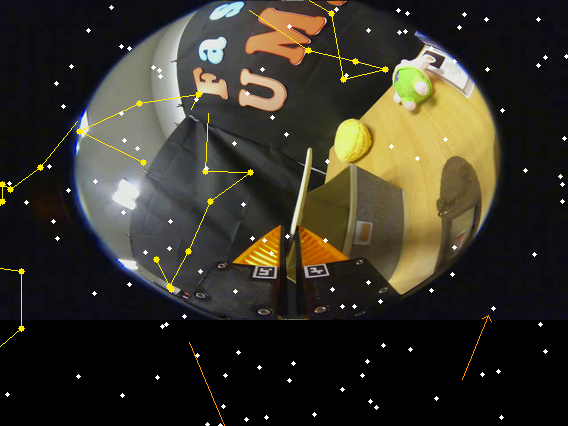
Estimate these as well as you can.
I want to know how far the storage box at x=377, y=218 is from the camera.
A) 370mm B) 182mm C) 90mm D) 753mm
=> B
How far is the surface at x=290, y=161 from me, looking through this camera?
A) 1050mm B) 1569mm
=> A
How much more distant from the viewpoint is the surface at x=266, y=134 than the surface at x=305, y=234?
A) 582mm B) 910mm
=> B
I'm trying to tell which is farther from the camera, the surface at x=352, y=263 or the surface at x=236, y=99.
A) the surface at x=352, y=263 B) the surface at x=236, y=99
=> B
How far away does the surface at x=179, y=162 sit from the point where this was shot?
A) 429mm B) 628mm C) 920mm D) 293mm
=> C
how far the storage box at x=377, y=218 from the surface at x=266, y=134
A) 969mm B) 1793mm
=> A
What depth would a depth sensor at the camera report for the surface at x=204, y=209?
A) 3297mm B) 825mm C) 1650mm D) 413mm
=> B
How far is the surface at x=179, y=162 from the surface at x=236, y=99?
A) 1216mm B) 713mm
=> B
